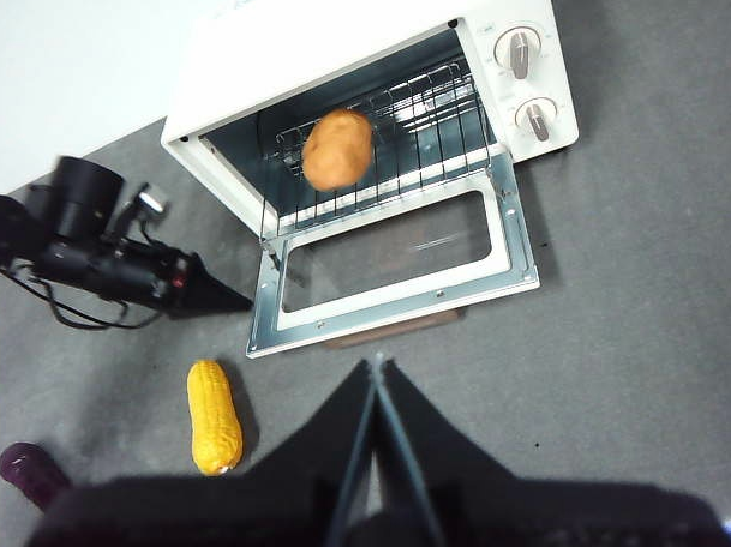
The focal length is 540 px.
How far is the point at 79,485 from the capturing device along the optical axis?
0.602 m

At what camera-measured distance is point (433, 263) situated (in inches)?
21.86

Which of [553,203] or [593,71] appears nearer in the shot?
[553,203]

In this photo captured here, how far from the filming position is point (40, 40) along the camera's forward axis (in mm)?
826

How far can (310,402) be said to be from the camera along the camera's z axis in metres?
0.534

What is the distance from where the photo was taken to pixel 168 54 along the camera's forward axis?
86.3 cm

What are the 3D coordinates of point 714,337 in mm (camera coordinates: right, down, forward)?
(262, 48, 402)

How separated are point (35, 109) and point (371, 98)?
65.0 cm

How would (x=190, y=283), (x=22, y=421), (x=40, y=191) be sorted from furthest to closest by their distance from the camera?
(x=22, y=421)
(x=190, y=283)
(x=40, y=191)

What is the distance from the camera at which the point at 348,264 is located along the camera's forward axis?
605 mm

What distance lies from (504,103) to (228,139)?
28.0cm

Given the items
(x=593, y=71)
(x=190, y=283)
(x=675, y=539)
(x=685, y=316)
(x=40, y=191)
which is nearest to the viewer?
(x=675, y=539)

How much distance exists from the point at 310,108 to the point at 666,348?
44.1cm

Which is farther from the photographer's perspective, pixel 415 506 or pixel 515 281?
pixel 515 281

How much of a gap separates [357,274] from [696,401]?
33.5 centimetres

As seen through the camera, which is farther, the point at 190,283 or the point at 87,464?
the point at 87,464

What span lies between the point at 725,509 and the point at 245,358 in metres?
0.447

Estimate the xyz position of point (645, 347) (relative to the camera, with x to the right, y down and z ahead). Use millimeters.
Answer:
(219, 58, 421)

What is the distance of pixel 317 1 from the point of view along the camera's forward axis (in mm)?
509

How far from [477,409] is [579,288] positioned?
139mm

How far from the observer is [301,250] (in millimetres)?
648

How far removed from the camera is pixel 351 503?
0.090 meters

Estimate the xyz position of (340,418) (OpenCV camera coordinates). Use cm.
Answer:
(-0.5, 2.6, 9.8)
